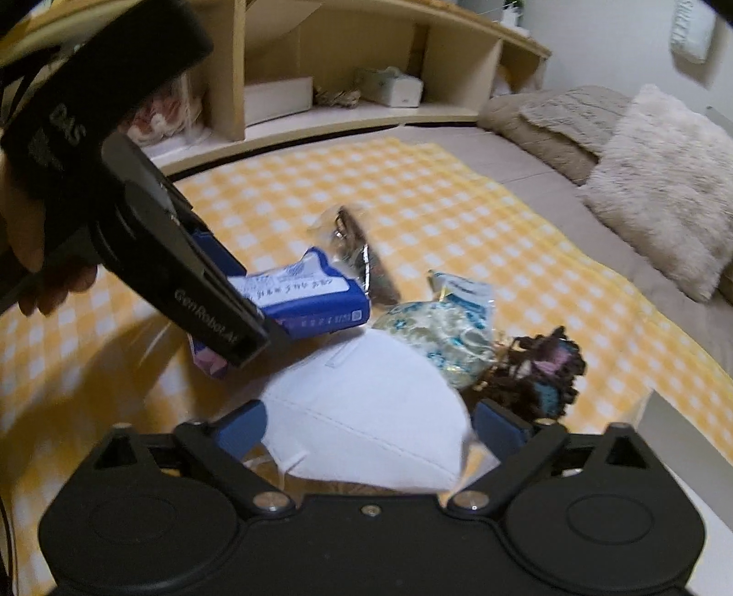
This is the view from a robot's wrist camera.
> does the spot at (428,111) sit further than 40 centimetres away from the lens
Yes
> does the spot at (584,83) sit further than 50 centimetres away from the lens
Yes
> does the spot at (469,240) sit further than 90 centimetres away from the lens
No
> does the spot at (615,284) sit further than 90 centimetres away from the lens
No
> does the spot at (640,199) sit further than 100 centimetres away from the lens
No
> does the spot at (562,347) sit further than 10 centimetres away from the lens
Yes
